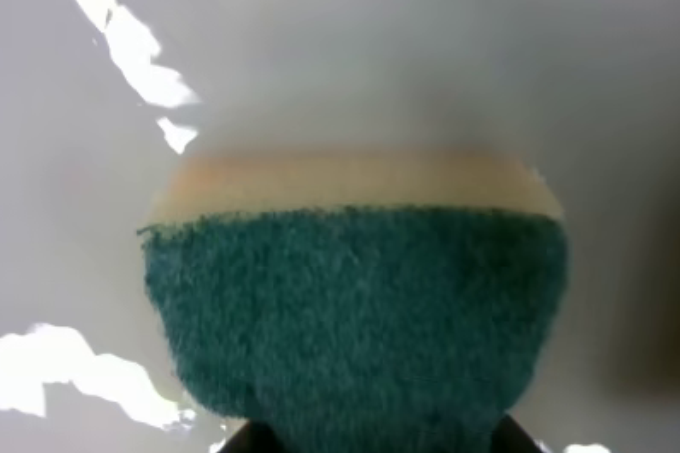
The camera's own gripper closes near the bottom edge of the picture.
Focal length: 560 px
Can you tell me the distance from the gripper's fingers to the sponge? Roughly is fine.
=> 4 centimeters.
